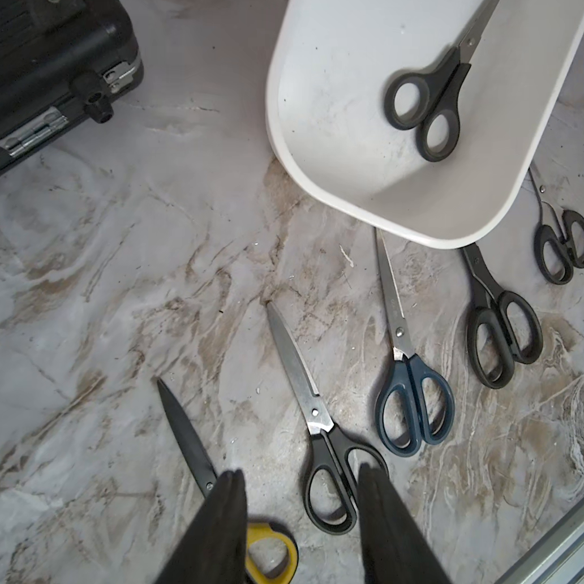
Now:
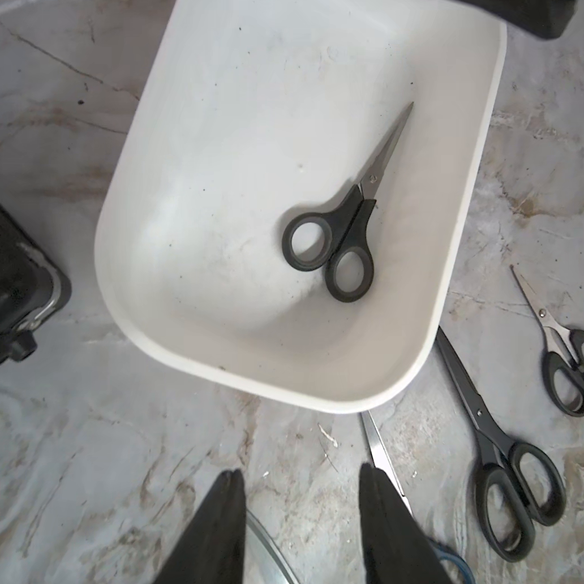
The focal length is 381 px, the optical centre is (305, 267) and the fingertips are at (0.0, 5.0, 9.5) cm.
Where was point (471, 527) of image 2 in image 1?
[457, 358]
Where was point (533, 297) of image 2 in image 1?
[536, 175]
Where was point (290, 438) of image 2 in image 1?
[314, 251]
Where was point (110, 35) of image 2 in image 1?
out of view
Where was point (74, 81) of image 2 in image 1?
out of view
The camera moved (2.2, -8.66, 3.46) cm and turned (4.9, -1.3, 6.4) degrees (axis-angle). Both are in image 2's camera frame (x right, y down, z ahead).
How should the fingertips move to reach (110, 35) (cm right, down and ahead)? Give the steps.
Same point in image 1: out of view, so can't triangulate
Depth by eye ≈ 21.8 cm
Right of the camera ≈ -11.2 cm
Down from the camera ≈ -12.5 cm
From the fingertips = (right, down, depth) − fingertips = (-11.2, -12.5, 21.8) − (0.0, 5.0, 9.5) = (-11.2, -17.5, 12.3) cm
Is that point where the fingertips would close? no
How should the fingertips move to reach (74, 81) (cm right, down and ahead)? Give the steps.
Same point in image 1: out of view, so can't triangulate
Depth by eye ≈ 21.2 cm
Right of the camera ≈ -12.8 cm
Down from the camera ≈ -9.8 cm
From the fingertips = (right, down, depth) − fingertips = (-12.8, -9.8, 21.2) − (0.0, 5.0, 9.5) = (-12.8, -14.8, 11.7) cm
Is that point where the fingertips would close? no
